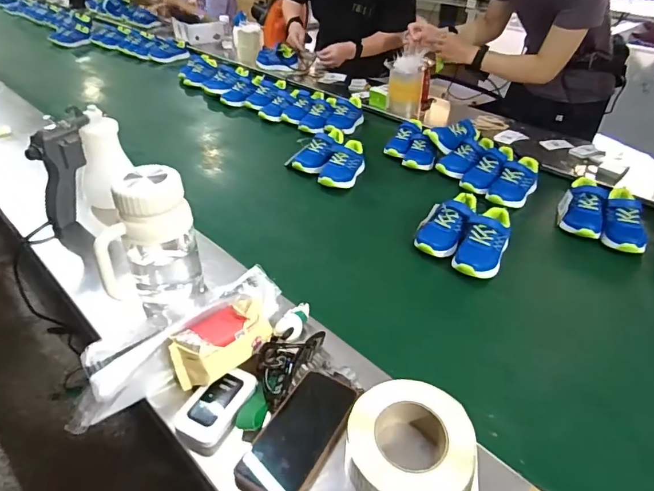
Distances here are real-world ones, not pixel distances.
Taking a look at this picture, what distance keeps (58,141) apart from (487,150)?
90.3cm

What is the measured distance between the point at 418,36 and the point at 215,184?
788 mm

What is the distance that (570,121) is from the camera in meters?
1.34

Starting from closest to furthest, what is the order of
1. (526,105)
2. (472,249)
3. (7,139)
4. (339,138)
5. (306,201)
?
1. (472,249)
2. (306,201)
3. (339,138)
4. (7,139)
5. (526,105)

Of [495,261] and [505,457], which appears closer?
[505,457]

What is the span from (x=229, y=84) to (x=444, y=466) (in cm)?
139.8

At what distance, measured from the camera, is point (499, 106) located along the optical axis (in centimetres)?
157.1

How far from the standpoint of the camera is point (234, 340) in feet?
1.87

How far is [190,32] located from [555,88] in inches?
65.60

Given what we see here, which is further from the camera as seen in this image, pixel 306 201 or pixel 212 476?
pixel 306 201

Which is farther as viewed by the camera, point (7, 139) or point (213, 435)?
point (7, 139)

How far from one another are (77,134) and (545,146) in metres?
1.12

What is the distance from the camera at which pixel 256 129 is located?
53.30 inches

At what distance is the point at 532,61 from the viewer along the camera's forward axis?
1227 millimetres

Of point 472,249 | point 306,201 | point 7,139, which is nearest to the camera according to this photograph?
point 472,249

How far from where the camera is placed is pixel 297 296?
934 millimetres

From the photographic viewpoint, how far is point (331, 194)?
3.428 ft

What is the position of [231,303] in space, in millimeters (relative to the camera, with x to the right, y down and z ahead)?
(-134, 80, 639)

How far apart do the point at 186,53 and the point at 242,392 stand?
1.74 meters

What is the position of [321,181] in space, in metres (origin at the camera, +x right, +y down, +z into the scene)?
(-0.011, -0.151, 1.034)

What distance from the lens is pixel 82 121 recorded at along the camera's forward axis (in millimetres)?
840

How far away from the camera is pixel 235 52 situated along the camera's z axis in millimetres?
2013

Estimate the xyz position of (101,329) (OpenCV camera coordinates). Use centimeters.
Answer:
(-32.1, 11.8, 65.4)
